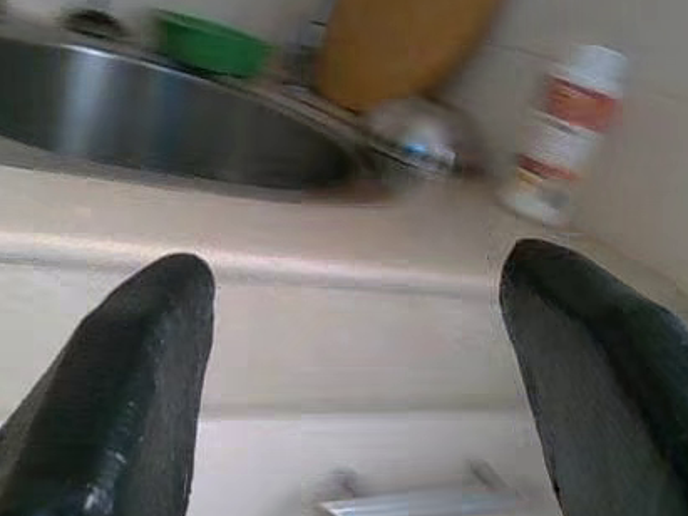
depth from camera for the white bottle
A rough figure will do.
That's 48 cm.
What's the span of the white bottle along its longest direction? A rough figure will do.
That's around 13 cm.
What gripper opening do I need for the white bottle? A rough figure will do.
Maybe 5 cm.
